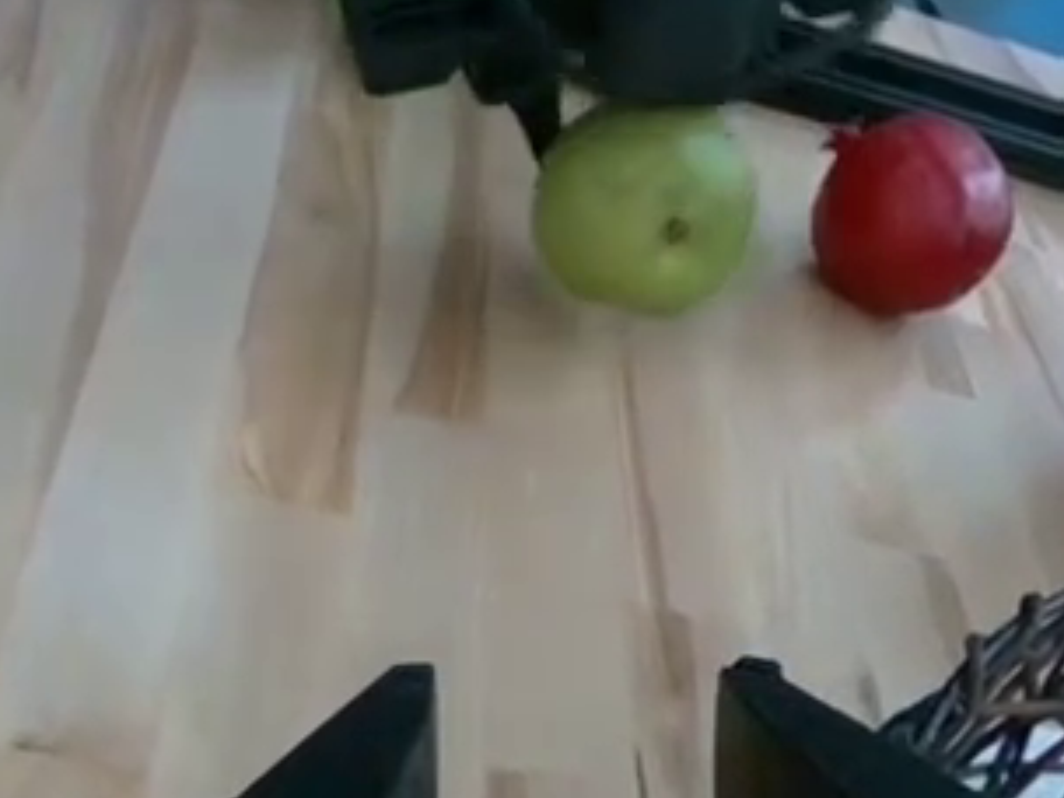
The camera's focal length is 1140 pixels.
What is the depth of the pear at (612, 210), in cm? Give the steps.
True span ≈ 7.7 cm
Endpoints: (533, 210), (757, 210)
Apparent span = 757 - 533 = 224 px
Distance = focal length · true span / apparent span = 1140 · 7.7 / 224 = 39.2 cm
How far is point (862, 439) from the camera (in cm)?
44.8
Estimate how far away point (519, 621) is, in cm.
34.5
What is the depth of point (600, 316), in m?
0.45
